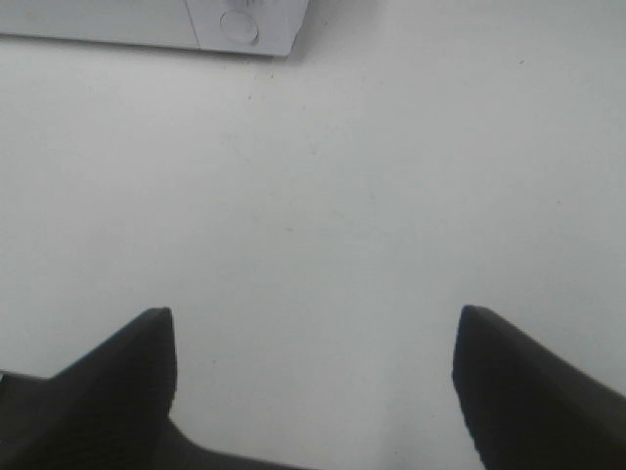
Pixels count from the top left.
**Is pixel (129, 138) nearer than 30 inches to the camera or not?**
Yes

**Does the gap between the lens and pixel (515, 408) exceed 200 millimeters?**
No

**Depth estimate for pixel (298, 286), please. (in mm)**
370 millimeters or so.

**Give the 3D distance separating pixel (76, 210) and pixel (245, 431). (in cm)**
Somewhere around 23.6 centimeters.

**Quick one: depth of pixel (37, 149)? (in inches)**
I'd say 18.1 inches.

